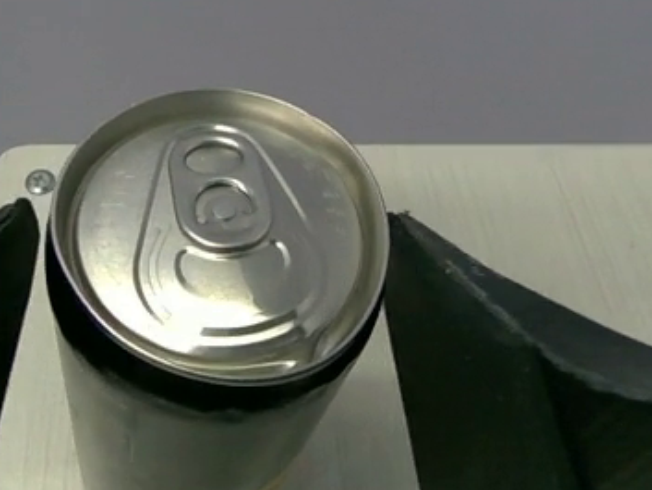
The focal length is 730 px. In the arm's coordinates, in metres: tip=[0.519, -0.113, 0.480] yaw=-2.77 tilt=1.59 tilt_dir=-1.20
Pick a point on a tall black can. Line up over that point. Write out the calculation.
Tall black can: pixel (202, 450)
Spot straight below the gripper: (206, 225)
Offset right in the picture ~ 0.000 m
Offset up in the picture ~ -0.047 m
Picture right, in the arm's axes = (cos(yaw), sin(yaw)) = (cos(-2.77), sin(-2.77)) = (-0.932, -0.363)
Picture up, in the arm's axes = (-sin(yaw), cos(yaw)) = (0.363, -0.932)
Move = offset right * picture right + offset up * picture up = 0.000 * (-0.932, -0.363) + (-0.047) * (0.363, -0.932) = (-0.017, 0.044) m
Goal = tip + move = (0.519, -0.113) + (-0.017, 0.044) = (0.502, -0.069) m
Length of the move = sqrt((-0.017)**2 + 0.044**2) = 0.047 m
Already lined up (within 0.02 m)? 0.047 >= 0.02, so no
